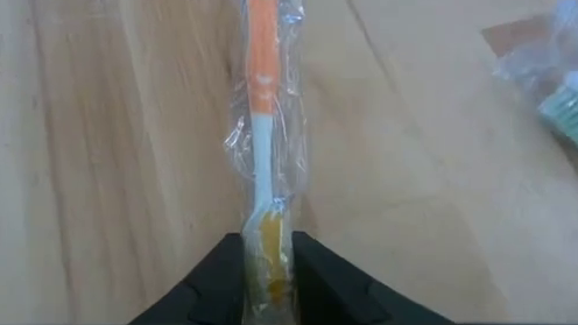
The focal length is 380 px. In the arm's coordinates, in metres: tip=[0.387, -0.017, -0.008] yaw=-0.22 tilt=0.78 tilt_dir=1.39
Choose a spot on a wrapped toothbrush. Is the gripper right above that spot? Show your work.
Wrapped toothbrush: at (262, 98)
Where the gripper would land: (268, 247)
Offset right in the picture ≈ 0.000 m
Offset up in the picture ≈ 0.049 m
Picture right, in the arm's axes = (cos(yaw), sin(yaw)) = (cos(-0.22), sin(-0.22)) = (0.976, -0.218)
Picture up, in the arm's axes = (-sin(yaw), cos(yaw)) = (0.218, 0.976)
Move = offset right × picture right + offset up × picture up = 0.000 × (0.976, -0.218) + 0.049 × (0.218, 0.976) = (0.011, 0.048) m
New position = tip + move = (0.387, -0.017) + (0.011, 0.048) = (0.398, 0.031) m
Distance to move = √(0.011² + 0.048²) = 0.049 m
Lined up (within 0.02 m)? 0.049 ≥ 0.02, so no
